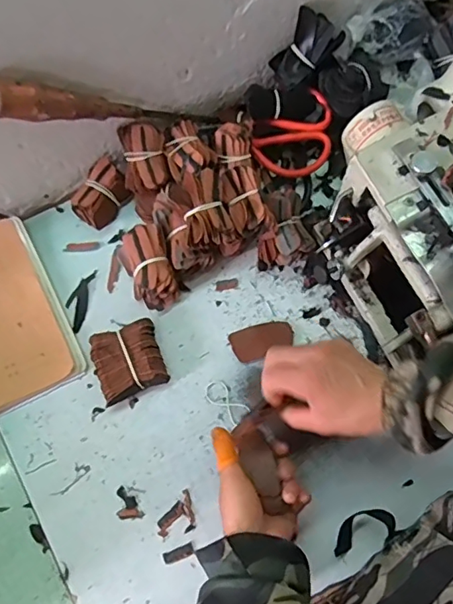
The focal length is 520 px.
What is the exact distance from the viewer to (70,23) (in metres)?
0.49

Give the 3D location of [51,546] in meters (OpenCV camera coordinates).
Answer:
(-0.183, 0.258, 0.536)

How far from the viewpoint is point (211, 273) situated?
0.63 m

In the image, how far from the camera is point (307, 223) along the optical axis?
2.071 feet

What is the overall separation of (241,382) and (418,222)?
0.25 metres

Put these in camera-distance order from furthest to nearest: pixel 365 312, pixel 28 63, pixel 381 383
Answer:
pixel 365 312
pixel 28 63
pixel 381 383

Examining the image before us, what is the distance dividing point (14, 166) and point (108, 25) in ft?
0.59

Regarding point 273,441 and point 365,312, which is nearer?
point 273,441

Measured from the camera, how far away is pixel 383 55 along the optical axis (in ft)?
2.08

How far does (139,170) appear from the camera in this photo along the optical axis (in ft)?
2.00

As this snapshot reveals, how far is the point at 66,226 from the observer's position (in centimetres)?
65.0

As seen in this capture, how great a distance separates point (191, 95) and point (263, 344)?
29.6 cm

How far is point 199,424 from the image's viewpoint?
0.57m

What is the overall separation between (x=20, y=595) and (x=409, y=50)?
2.437 feet

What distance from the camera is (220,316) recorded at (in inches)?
23.94

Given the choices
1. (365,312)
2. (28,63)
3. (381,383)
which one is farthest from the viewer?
(365,312)

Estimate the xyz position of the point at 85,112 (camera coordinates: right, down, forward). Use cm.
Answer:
(-13.4, -17.8, 53.2)

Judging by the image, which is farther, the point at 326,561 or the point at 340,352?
the point at 326,561

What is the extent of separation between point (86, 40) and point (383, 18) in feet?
1.08

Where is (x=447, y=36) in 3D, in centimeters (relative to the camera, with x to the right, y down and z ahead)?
(25.8, -30.5, 62.6)

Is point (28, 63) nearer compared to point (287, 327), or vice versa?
point (28, 63)

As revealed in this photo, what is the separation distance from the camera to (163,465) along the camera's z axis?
55.3 cm

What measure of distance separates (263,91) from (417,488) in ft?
1.56
